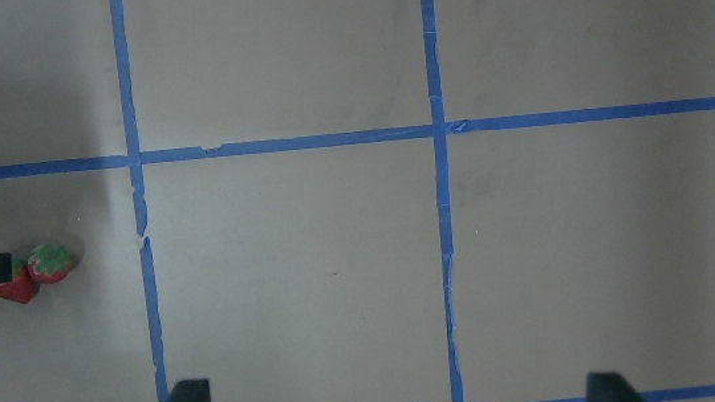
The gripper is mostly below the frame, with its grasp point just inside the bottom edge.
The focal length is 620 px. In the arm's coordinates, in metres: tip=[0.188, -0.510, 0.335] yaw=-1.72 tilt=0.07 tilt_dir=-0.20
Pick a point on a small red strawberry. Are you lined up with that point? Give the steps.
Small red strawberry: at (20, 289)
Where the gripper would land: (366, 227)
Offset right in the picture: about -0.271 m
Offset up in the picture: about -0.039 m
Picture right, in the arm's axes = (cos(yaw), sin(yaw)) = (cos(-1.72), sin(-1.72)) = (-0.149, -0.989)
Picture up, in the arm's axes = (-sin(yaw), cos(yaw)) = (0.989, -0.149)
Move = offset right * picture right + offset up * picture up = -0.271 * (-0.149, -0.989) + (-0.039) * (0.989, -0.149) = (0.002, 0.274) m
New position = tip + move = (0.188, -0.510) + (0.002, 0.274) = (0.190, -0.236) m
Distance to move = sqrt(0.002^2 + 0.274^2) = 0.274 m
Lined up (within 0.02 m)? 0.274 >= 0.02, so no
